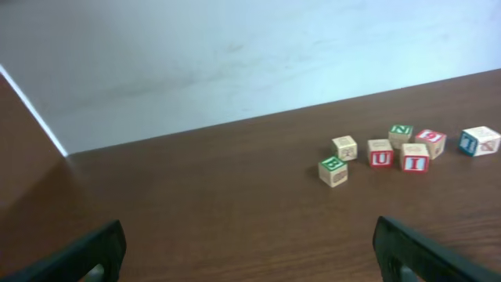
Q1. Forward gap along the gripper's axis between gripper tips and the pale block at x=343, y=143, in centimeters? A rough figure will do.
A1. 30 cm more.

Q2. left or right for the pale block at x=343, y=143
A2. Pretty sure it's right.

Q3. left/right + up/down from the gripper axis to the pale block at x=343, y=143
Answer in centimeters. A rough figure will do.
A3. It's 15 cm right and 11 cm down in the gripper's frame.

